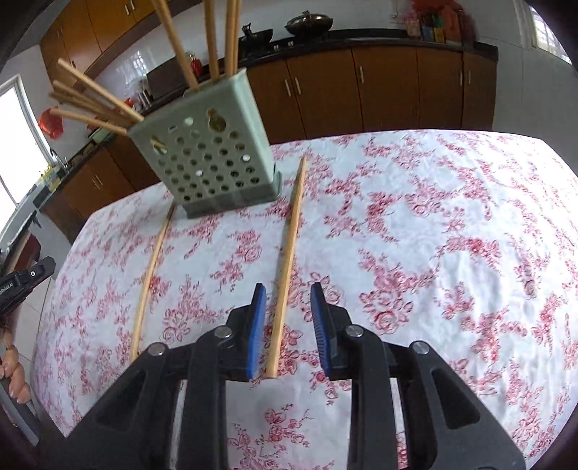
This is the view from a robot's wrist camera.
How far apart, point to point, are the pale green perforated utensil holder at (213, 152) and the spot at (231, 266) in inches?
A string stretched from the pale green perforated utensil holder at (213, 152) to the spot at (231, 266) would measure 4.4in.
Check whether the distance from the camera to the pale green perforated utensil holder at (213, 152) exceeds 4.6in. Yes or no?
Yes.
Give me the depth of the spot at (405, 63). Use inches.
The depth of the spot at (405, 63) is 33.6in.
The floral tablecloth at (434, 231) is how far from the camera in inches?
The distance from the camera to the floral tablecloth at (434, 231) is 6.6in.
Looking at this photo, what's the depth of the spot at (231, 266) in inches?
From where the picture was taken, the spot at (231, 266) is about 7.8in away.
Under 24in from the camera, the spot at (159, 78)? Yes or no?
No.
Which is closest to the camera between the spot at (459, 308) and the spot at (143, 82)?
Between the spot at (459, 308) and the spot at (143, 82), the one that comes first in depth is the spot at (459, 308).
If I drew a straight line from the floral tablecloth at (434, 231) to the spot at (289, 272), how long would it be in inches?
The Euclidean distance from the floral tablecloth at (434, 231) to the spot at (289, 272) measures 5.2in.
